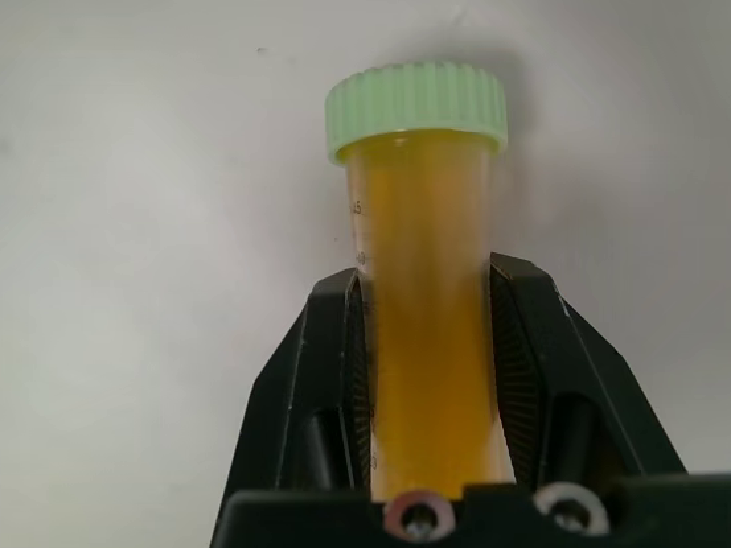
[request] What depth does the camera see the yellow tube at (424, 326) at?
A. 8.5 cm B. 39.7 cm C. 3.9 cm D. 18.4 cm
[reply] A
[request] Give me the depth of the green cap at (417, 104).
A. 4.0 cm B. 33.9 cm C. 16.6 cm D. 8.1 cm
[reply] D
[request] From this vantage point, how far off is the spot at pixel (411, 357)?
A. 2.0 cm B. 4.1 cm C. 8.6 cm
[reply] C
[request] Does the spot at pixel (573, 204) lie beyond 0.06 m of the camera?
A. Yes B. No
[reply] A
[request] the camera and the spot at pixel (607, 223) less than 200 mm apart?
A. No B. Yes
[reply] B
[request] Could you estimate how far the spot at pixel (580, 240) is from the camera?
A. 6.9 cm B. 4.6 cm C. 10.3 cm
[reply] C
